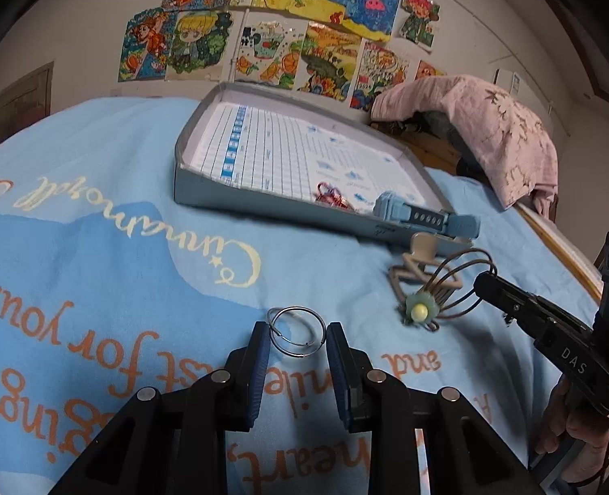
From the camera, how far is the grey tray at (260, 195)? Tell me briefly.
About 180 millimetres.
which of pixel (491, 155) and the light blue printed bedsheet at (98, 243) does the camera see from farther away
Tell me briefly.
Pixel (491, 155) is farther.
Length of the straight line joining the grey tray at (260, 195) and the light blue printed bedsheet at (98, 243)? Tell me briefly.
Looks like 118 millimetres.
What's the z-distance of pixel (255, 113) from the camera? Tell me briefly.
328 millimetres or so.
Is pixel (389, 256) set back farther from the camera than pixel (328, 395)?
Yep
How far does the sheet at (98, 268) lie from the point of view of this shot? Tell me briefly.
Somewhere near 100 millimetres.
Tell me the distance between the sheet at (98, 268) and pixel (491, 155). Tell me briefly.
Best guess: 741 millimetres.
Let me know the depth of pixel (251, 399). Tell me briefly.
Somewhere near 68 millimetres.
